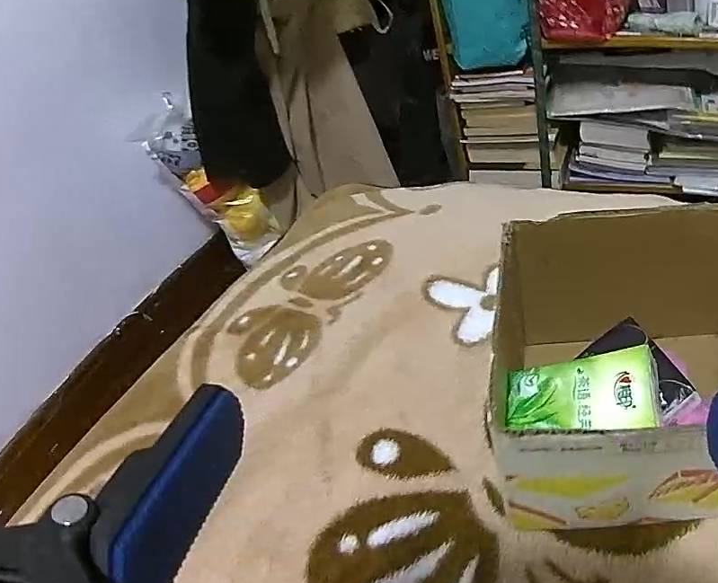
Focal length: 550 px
Of the pair the spot at x=173, y=483 and the spot at x=661, y=444, the one farther out is the spot at x=661, y=444.
From the lens, the spot at x=230, y=492 is about 34.9cm away.
The distance from the camera to the spot at x=706, y=128 is 89.9cm.
In this image, the depth of the spot at x=131, y=400 is roughly 47.5cm.
The spot at x=154, y=288 has a depth from the camera of 127.7cm.
